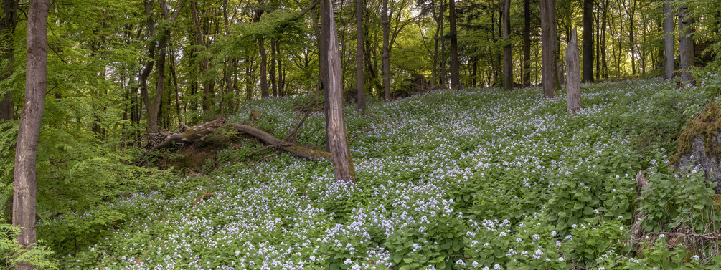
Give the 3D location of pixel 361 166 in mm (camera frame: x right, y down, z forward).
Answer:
(71, 832, 11766)

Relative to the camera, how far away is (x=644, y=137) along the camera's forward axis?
7.56 metres

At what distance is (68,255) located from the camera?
9.12m

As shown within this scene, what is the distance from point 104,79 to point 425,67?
28.6 meters

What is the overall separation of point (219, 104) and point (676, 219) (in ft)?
75.4

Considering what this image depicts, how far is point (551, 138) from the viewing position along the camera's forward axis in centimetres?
1014

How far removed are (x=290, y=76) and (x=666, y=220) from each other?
40.6 m

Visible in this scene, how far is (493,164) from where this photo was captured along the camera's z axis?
9.04 meters

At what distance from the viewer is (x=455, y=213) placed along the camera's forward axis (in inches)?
271

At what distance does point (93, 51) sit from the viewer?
10.3m

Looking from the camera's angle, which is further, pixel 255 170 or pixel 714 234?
pixel 255 170

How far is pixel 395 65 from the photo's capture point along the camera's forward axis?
115 feet

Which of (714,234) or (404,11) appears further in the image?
(404,11)

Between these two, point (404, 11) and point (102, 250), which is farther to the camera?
point (404, 11)

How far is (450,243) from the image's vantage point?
5.86 meters

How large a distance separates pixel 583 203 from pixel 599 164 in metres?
1.19

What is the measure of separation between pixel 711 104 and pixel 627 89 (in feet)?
36.3

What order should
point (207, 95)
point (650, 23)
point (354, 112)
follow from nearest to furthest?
point (354, 112), point (207, 95), point (650, 23)

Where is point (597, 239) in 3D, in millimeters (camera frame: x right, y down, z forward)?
(2752, 1211, 4895)

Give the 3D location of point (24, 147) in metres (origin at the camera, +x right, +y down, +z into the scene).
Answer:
(-5.45, 0.21, 7.90)

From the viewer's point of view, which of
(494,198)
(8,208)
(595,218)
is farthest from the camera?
(8,208)

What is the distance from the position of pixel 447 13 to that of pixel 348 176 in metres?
28.7

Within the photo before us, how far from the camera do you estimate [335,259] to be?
235 inches
